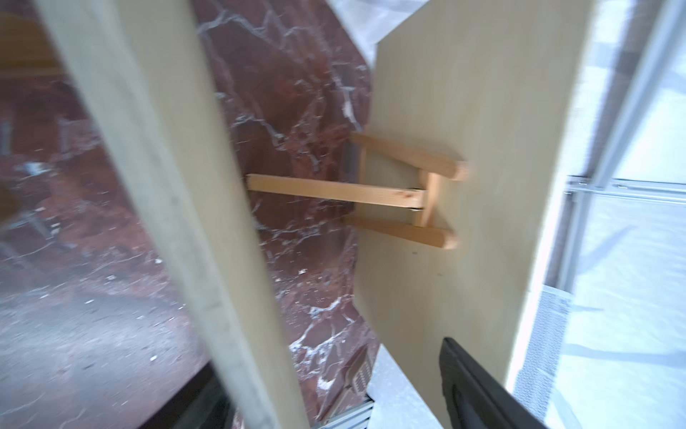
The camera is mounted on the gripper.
What depth does the camera see the surface at <452, 254> at? No need to be exact. Don't use digits. Ten inches.
Judge whether the surface at <307, 371> lies more than 10 inches away from the camera. Answer yes or no. Yes.
the surface at <611, 120> further than 8 inches from cam
Answer yes or no. Yes.
Who's farther from the camera here, the surface at <452, 320> or the surface at <545, 148>? The surface at <452, 320>.
From where the camera stands, is the surface at <572, 329> or the surface at <272, 206> closer? The surface at <272, 206>.
Find the distance between the surface at <307, 371> and the surface at <452, 320>. No need to be exact. Don't use digits. Fifteen inches.
